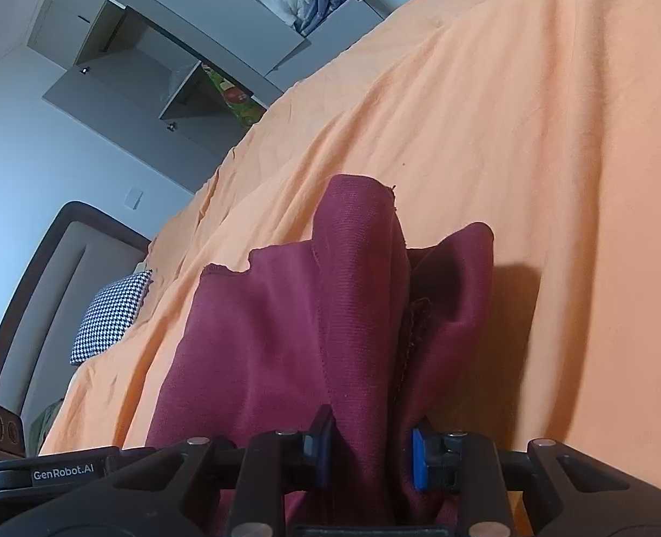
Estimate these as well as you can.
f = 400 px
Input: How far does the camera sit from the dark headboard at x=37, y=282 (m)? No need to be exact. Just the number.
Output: 1.59
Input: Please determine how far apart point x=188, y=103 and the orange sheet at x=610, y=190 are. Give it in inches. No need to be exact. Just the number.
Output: 135
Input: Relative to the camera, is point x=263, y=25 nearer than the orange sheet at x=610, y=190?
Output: no
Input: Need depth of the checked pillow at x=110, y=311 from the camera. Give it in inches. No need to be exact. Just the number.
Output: 60
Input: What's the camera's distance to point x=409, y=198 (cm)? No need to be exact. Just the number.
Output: 29
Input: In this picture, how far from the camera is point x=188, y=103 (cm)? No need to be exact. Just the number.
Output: 302
